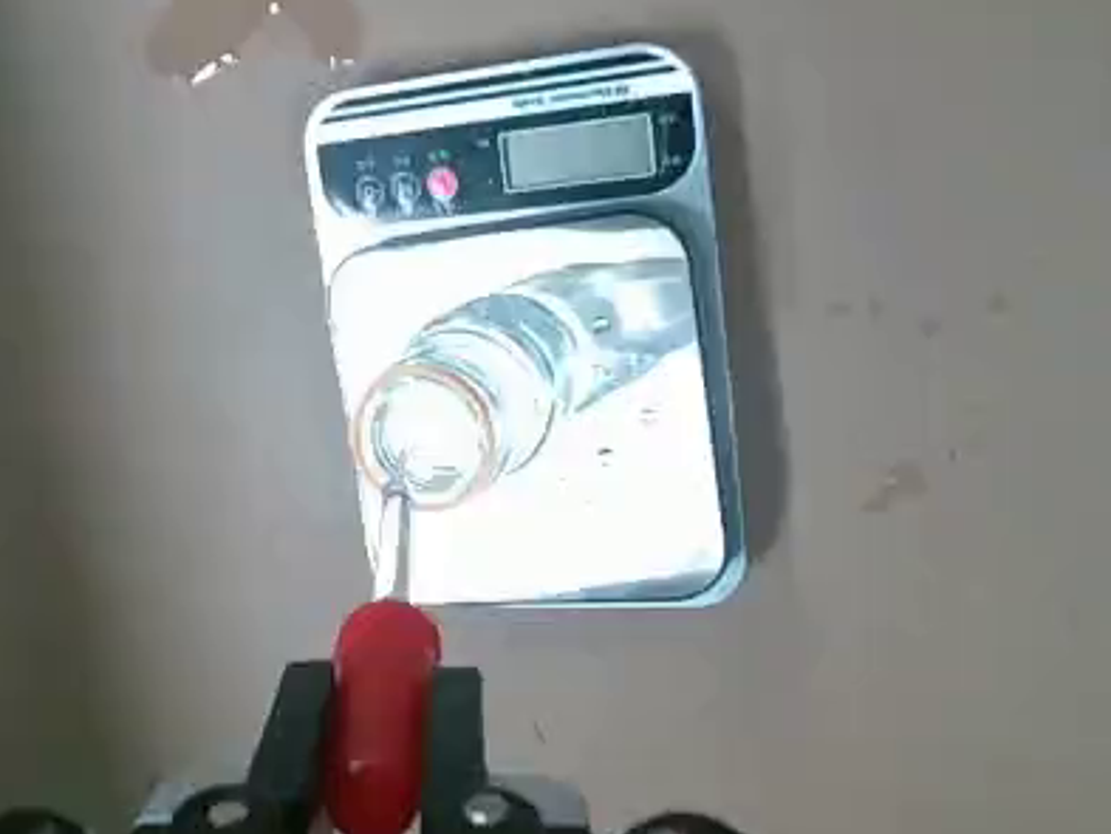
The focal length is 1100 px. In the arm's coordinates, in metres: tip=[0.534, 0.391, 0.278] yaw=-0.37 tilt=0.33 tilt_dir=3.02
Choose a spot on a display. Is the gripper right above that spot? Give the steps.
Display: at (578, 156)
Where the gripper would land: (642, 362)
Error right in the image ~ -0.026 m
Error up in the image ~ 0.070 m
Image right, in the arm's axes = (cos(yaw), sin(yaw)) = (cos(-0.37), sin(-0.37)) = (0.932, -0.362)
Image up, in the arm's axes = (-sin(yaw), cos(yaw)) = (0.362, 0.932)
Move = error right * image right + error up * image up = -0.026 * (0.932, -0.362) + 0.070 * (0.362, 0.932) = (0.001, 0.075) m
Target = tip + move = (0.534, 0.391) + (0.001, 0.075) = (0.535, 0.466) m
Distance to move = sqrt(0.001**2 + 0.075**2) = 0.075 m
Lined up (within 0.02 m)? 0.075 >= 0.02, so no
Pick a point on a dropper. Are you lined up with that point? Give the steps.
Dropper: at (380, 742)
Where the gripper would land: (642, 362)
Error right in the image ~ 0.006 m (measured in the arm's xy plane; from this camera angle, the point appears left of the landing spot)
Error up in the image ~ 0.009 m (measured in the arm's xy plane; from this camera angle, the point appears below the landing spot)
Image right, in the arm's axes = (cos(yaw), sin(yaw)) = (cos(-0.37), sin(-0.37)) = (0.932, -0.362)
Image up, in the arm's axes = (-sin(yaw), cos(yaw)) = (0.362, 0.932)
Move = error right * image right + error up * image up = 0.006 * (0.932, -0.362) + 0.009 * (0.362, 0.932) = (0.009, 0.006) m
Target = tip + move = (0.534, 0.391) + (0.009, 0.006) = (0.543, 0.397) m
Distance to move = sqrt(0.009**2 + 0.006**2) = 0.011 m
Lined up (within 0.02 m)? 0.011 < 0.02, so yes
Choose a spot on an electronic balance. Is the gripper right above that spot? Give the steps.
Electronic balance: at (629, 530)
Where the gripper would land: (642, 362)
Error right in the image ~ -0.004 m
Error up in the image ~ -0.063 m
Image right, in the arm's axes = (cos(yaw), sin(yaw)) = (cos(-0.37), sin(-0.37)) = (0.932, -0.362)
Image up, in the arm's axes = (-sin(yaw), cos(yaw)) = (0.362, 0.932)
Move = error right * image right + error up * image up = -0.004 * (0.932, -0.362) + (-0.063) * (0.362, 0.932) = (-0.027, -0.057) m
Target = tip + move = (0.534, 0.391) + (-0.027, -0.057) = (0.507, 0.334) m
Distance to move = sqrt((-0.027)**2 + (-0.057)**2) = 0.063 m
Lined up (within 0.02 m)? 0.063 >= 0.02, so no
